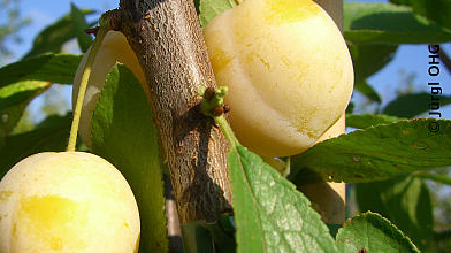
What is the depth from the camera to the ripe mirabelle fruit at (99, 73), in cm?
12.1
